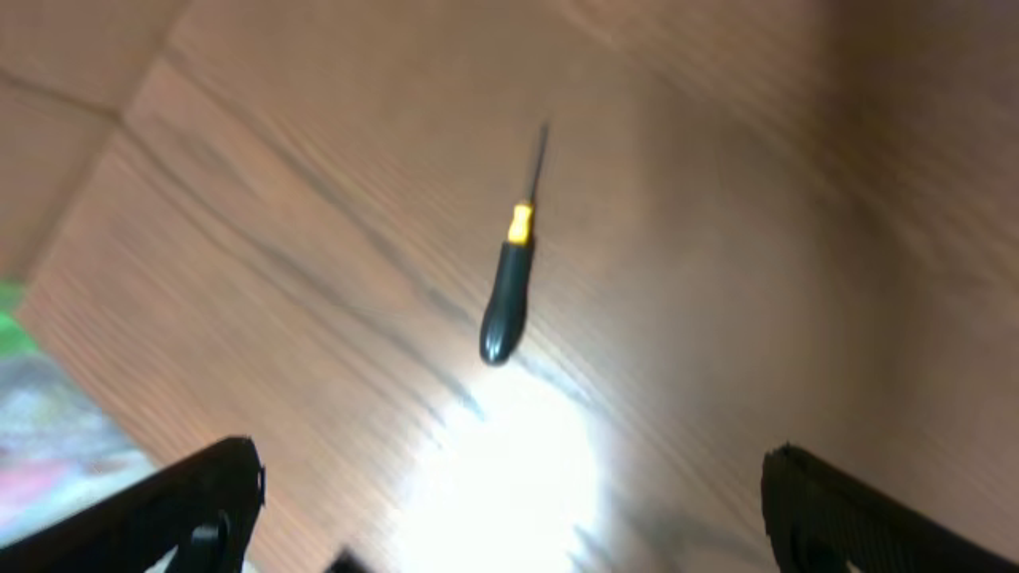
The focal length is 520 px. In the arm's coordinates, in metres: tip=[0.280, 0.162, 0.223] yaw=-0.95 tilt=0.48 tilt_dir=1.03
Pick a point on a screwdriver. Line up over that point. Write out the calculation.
Screwdriver: at (503, 320)
Where the gripper would land: (587, 336)
Gap right in the picture: about -0.050 m
Gap up in the picture: about 0.010 m
Picture right, in the arm's axes = (cos(yaw), sin(yaw)) = (cos(-0.95), sin(-0.95)) = (0.582, -0.813)
Picture up, in the arm's axes = (-sin(yaw), cos(yaw)) = (0.813, 0.582)
Move = gap right * picture right + gap up * picture up = -0.050 * (0.582, -0.813) + 0.010 * (0.813, 0.582) = (-0.021, 0.046) m
New position = tip + move = (0.280, 0.162) + (-0.021, 0.046) = (0.259, 0.208) m
Distance to move = sqrt((-0.021)^2 + 0.046^2) = 0.051 m
Already lined up (within 0.02 m)? 0.051 >= 0.02, so no
